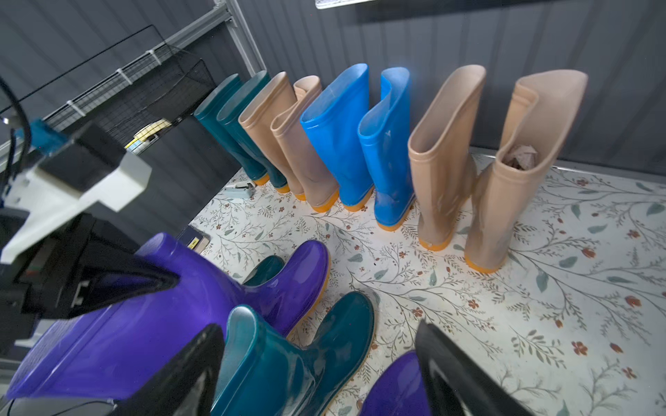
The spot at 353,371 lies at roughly 37.3 cm from the camera.
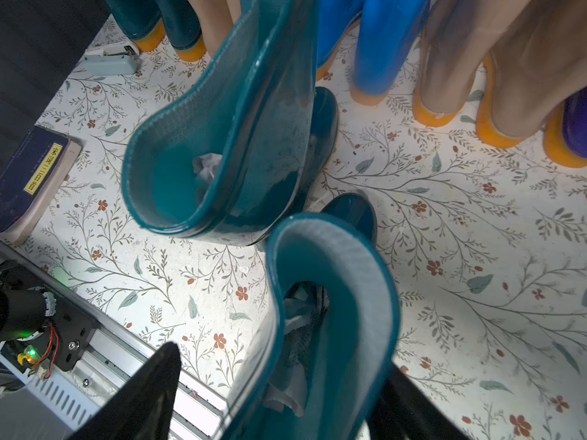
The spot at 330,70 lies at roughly 41.5 cm from the camera.
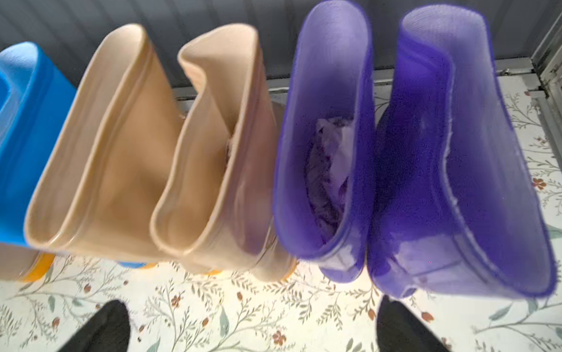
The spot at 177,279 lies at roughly 44.9 cm from the camera.
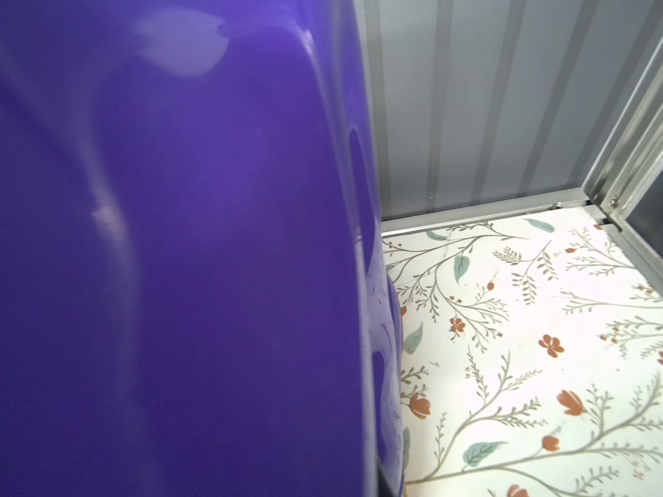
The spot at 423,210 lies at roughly 36.4 cm from the camera.
